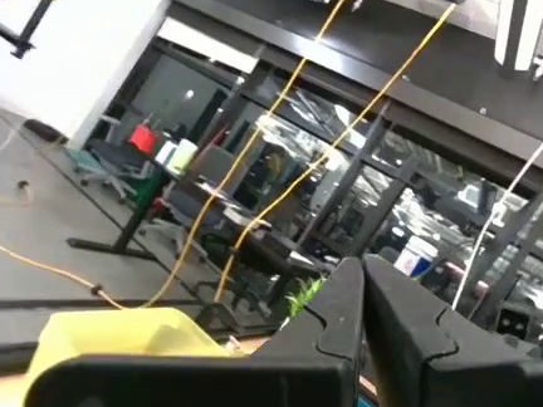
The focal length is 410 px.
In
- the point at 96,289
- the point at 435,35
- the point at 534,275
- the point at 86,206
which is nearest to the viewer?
the point at 96,289

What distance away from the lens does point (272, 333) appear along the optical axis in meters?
0.825

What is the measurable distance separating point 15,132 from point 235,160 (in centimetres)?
250.8

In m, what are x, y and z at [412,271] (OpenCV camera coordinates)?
(0.505, 0.244, 1.407)

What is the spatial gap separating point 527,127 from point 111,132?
4.369 metres

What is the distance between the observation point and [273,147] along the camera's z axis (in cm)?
409.2

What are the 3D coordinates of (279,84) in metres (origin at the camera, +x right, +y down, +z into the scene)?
(0.094, -1.228, 4.201)

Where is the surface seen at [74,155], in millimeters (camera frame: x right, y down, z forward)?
(-2335, -582, 5115)

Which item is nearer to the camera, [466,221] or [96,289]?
[466,221]

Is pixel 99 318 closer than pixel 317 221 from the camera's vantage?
Yes

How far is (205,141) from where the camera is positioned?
174.49 inches

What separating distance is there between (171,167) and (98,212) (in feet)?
5.030

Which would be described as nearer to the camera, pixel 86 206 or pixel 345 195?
pixel 345 195

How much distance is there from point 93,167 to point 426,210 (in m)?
4.517

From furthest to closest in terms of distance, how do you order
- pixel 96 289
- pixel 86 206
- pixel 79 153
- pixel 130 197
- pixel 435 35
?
pixel 79 153
pixel 130 197
pixel 86 206
pixel 435 35
pixel 96 289

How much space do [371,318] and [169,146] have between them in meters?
2.854

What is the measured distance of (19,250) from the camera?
2504mm

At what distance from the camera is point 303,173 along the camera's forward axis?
3850mm

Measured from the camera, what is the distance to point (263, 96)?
13.975 feet

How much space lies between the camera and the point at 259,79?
4327 mm

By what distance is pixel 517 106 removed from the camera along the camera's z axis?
9.563 feet

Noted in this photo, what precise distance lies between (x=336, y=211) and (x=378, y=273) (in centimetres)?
351.8

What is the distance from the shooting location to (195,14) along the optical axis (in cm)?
468.4
